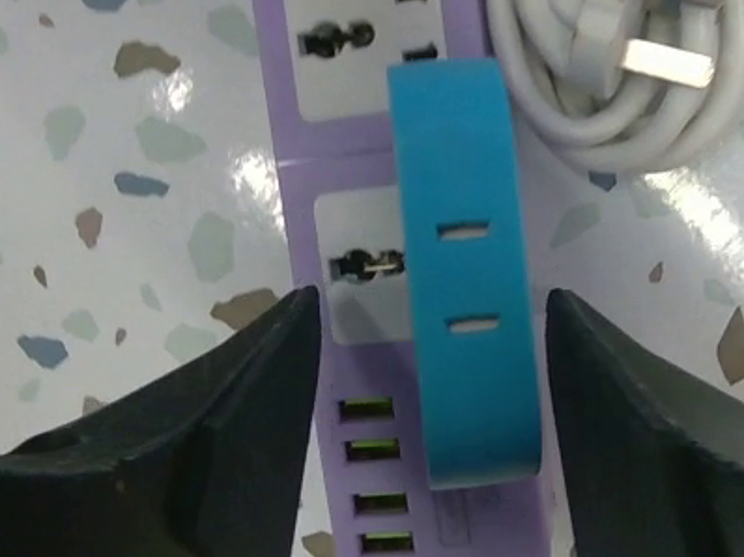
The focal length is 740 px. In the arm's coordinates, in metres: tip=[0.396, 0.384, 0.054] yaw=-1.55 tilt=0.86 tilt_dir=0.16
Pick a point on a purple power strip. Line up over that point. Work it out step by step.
Purple power strip: pixel (483, 542)
Going straight down, the gripper lands at: (457, 284)
Gap right in the picture ≈ 0.010 m
Gap up in the picture ≈ -0.053 m
Picture right, in the arm's axes = (cos(yaw), sin(yaw)) = (cos(-1.55), sin(-1.55)) = (0.021, -1.000)
Picture up, in the arm's axes = (-sin(yaw), cos(yaw)) = (1.000, 0.021)
Move = gap right × picture right + gap up × picture up = 0.010 × (0.021, -1.000) + (-0.053) × (1.000, 0.021) = (-0.053, -0.011) m
Target = tip + move = (0.396, 0.384) + (-0.053, -0.011) = (0.343, 0.373) m
Distance to move = √((-0.053)² + (-0.011)²) = 0.054 m
Already lined up (within 0.02 m)? 0.054 ≥ 0.02, so no
